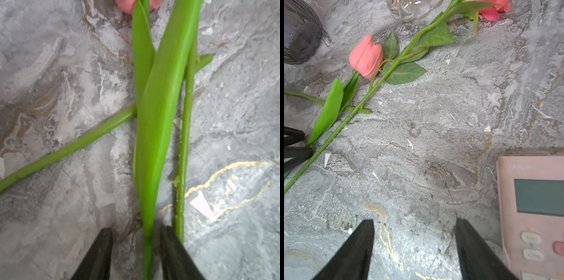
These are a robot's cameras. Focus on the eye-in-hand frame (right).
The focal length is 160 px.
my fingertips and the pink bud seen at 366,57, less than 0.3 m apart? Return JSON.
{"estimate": true}
